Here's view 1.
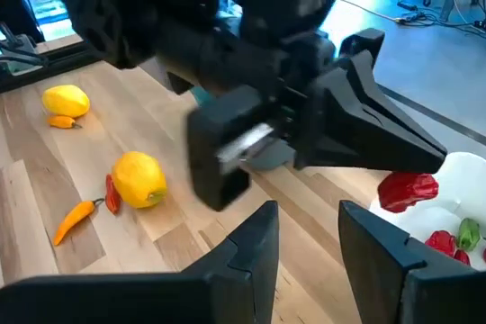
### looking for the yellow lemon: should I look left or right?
left

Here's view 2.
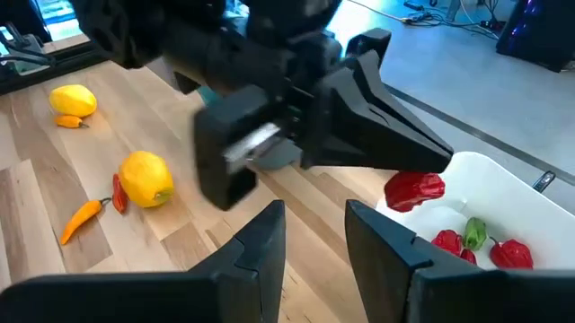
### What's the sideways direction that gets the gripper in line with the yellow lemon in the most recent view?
left

